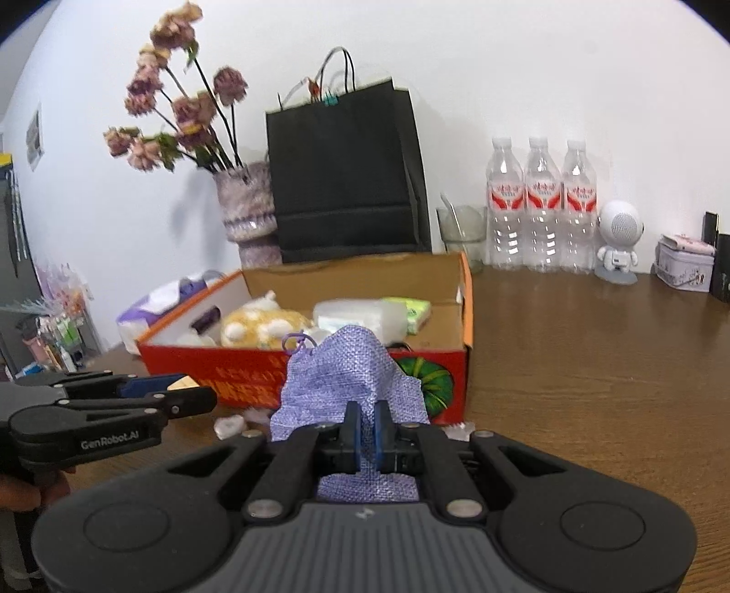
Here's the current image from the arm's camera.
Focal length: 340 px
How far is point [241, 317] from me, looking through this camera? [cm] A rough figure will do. 35 cm
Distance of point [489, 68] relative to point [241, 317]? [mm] 555 mm
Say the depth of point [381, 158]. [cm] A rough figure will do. 47 cm
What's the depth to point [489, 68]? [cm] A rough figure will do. 42 cm
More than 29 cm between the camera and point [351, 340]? No
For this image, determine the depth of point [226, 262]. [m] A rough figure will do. 0.83 m
